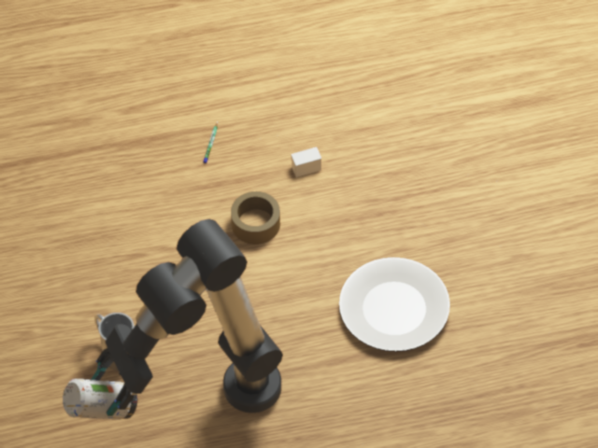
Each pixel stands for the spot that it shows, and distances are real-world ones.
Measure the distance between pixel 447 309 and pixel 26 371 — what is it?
866 millimetres

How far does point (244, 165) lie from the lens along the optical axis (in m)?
4.50

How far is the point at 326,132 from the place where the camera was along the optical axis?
179.32 inches

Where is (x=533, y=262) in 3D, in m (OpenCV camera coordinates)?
(0.490, 0.081, 4.352)

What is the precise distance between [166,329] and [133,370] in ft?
0.39

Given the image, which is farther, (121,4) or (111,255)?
(121,4)

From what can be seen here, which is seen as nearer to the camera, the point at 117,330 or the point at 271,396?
the point at 117,330

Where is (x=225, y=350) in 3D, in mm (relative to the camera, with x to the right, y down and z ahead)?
(-143, 247, 4051)

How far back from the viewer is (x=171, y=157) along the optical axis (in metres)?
4.52

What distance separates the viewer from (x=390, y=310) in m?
4.28

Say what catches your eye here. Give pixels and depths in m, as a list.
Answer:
- jar (94, 399): 3.800 m
- plate (394, 303): 4.293 m

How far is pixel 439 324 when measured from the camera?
4.25 meters

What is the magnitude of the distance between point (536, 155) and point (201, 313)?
1094mm

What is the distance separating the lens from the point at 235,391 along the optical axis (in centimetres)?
414.3

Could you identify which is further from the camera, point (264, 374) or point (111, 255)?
point (111, 255)

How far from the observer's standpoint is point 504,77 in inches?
182.47

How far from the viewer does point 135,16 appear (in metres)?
4.75

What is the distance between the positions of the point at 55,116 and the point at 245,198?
1.641 ft
